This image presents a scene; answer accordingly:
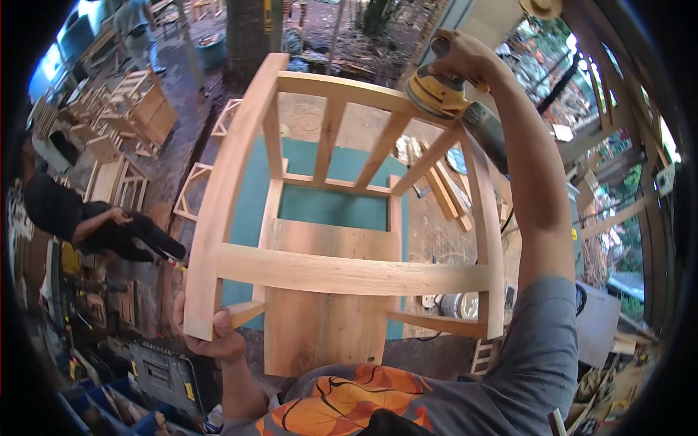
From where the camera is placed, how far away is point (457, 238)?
2.822ft

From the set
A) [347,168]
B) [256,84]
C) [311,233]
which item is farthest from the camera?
[347,168]

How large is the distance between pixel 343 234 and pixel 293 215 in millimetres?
185

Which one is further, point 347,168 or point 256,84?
point 347,168

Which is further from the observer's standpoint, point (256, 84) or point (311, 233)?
point (311, 233)

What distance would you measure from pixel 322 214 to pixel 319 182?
10.3 centimetres

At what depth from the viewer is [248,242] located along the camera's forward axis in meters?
0.65

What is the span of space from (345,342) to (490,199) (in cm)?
55.8

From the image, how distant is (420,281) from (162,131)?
7.308 ft

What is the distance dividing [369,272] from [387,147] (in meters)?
0.34

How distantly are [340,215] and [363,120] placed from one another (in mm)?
457

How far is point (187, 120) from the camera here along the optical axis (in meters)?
1.66

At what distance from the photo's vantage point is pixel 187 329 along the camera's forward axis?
0.594ft

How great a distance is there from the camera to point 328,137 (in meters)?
0.50

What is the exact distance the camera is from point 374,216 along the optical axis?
2.505 ft

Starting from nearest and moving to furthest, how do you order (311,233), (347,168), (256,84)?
(256,84), (311,233), (347,168)

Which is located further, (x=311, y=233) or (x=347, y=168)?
(x=347, y=168)

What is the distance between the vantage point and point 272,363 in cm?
54.0

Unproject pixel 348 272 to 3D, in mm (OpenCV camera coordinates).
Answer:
(-1, 66, 245)

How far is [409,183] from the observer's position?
68.3 centimetres

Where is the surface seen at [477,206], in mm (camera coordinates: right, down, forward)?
(221, -13, 341)

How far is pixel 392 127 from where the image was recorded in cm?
45.0

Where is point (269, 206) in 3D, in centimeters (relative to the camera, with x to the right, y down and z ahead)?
(-24.6, -2.2, 66.3)
